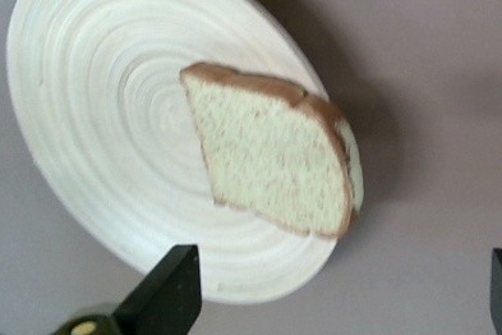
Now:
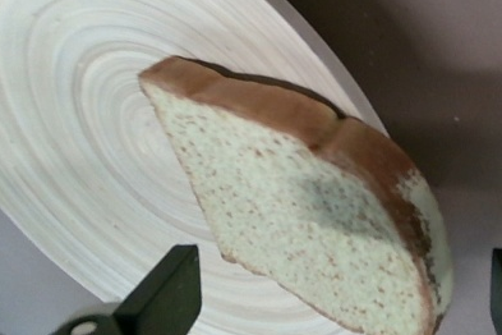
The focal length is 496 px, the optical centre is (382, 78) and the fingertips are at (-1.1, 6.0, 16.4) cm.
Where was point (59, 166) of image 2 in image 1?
[95, 143]
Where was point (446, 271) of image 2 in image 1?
[358, 179]
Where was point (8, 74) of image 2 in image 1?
[73, 72]
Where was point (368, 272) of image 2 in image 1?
[315, 184]
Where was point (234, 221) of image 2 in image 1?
[230, 168]
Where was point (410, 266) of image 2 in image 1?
[338, 170]
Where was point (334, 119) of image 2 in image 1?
[302, 94]
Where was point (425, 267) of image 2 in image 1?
[347, 171]
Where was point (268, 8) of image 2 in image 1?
[267, 27]
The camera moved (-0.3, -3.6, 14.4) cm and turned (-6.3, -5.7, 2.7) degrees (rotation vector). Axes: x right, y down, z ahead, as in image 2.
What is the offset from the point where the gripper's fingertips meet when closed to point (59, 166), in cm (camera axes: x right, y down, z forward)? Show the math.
In image 1: (95, 143)
Lens distortion: small
Corrected for the turn = (95, 143) rotated by (6.3, 5.7, -2.7) degrees = (162, 98)
Disparity in x = 162 − 59 = 103 px
Pixels from centre = 162 − 382 = -220 px
Depth = (focal length × move right − pixels from centre × move ahead) / disparity = (496 × (-0.3) − (-220) × 14.4) / 103 = (-148.8 − (-3168)) / 103 = 3019.2 / 103 = 29.3 cm
Right of the camera ≈ -19.3 cm
Down from the camera ≈ 5.3 cm
From the fingertips = (right, down, depth) − fingertips = (-19.3, 5.3, 29.3) − (-1.1, 6.0, 16.4) = (-18.2, -0.7, 12.9) cm
If I closed now, would that point be between the fingertips? no
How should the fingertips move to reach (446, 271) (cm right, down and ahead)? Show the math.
In image 1: (358, 179)
Lens distortion: small
Corrected for the turn = (358, 179) rotated by (6.3, 5.7, -2.7) degrees = (411, 123)
Disparity in y = 123 − 271 = -148 px
Pixels from centre = 123 − 78 = 45 px
Depth = (focal length × move down − pixels from centre × move ahead) / disparity = (496 × (-3.6) − 45 × 14.4) / (-148) = (-1785.6 − 648) / (-148) = -2433.6 / (-148) = 16.4 cm
Right of the camera = (x − centre x) × depth / focal length = (446 − 382) × 16.4 / 496 = 2.1 cm
Down from the camera = (y − centre y) × depth / focal length = (271 − 78) × 16.4 / 496 = 6.4 cm
From the fingertips = (right, down, depth) − fingertips = (2.1, 6.4, 16.4) − (-1.1, 6.0, 16.4) = (3.2, 0.4, 0.0) cm
If I closed now, would that point be between the fingertips? maybe
